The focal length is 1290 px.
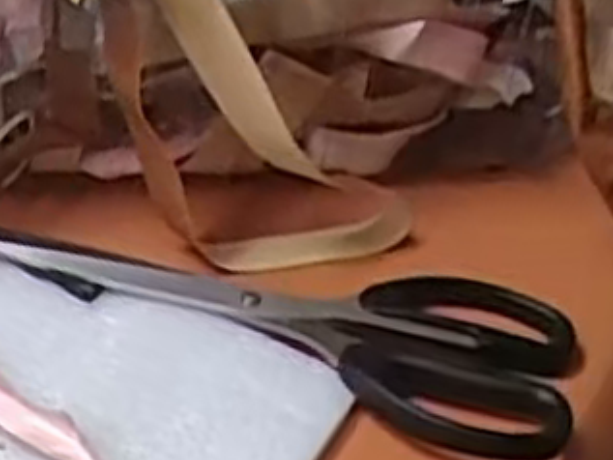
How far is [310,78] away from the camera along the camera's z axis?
458 millimetres

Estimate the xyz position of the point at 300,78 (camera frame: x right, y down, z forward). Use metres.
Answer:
(-0.002, -0.054, 0.459)

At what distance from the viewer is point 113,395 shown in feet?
1.271

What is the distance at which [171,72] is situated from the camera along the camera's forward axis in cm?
44.6

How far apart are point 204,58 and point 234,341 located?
9.1 cm

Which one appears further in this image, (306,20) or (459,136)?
(459,136)

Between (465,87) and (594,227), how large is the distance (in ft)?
0.227

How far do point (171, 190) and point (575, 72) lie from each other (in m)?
0.143

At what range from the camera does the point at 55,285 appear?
1.389 feet

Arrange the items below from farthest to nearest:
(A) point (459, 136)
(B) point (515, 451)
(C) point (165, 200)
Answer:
(A) point (459, 136)
(C) point (165, 200)
(B) point (515, 451)

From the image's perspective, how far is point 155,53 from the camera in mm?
439

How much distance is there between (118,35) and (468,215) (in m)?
0.161

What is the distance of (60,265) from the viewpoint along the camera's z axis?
0.428 meters

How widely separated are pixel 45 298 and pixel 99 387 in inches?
1.83

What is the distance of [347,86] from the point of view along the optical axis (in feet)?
1.540

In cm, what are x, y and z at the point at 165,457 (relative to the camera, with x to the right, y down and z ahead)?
(-4.1, 6.5, 37.2)

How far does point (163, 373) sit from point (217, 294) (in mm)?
38

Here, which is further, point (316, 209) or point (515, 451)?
point (316, 209)

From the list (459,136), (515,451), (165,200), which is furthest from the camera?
(459,136)

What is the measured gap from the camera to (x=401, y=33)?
465 millimetres

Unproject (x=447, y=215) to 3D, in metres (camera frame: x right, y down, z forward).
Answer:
(0.052, -0.006, 0.486)

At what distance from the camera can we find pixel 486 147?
0.503 m

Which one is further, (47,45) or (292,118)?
(292,118)
